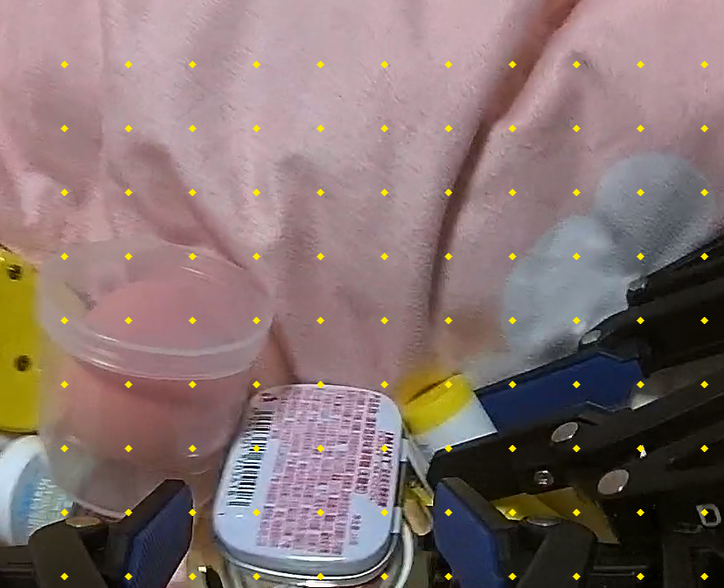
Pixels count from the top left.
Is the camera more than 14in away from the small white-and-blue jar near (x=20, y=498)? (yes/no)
No
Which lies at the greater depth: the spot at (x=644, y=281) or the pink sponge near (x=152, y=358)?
spot at (x=644, y=281)
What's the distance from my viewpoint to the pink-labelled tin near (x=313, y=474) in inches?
6.2
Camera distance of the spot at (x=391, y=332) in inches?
6.7
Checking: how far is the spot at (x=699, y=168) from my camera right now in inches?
6.4
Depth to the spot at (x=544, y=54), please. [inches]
6.8
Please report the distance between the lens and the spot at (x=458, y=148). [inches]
6.4
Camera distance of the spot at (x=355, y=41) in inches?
6.5
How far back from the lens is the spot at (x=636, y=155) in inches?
6.5
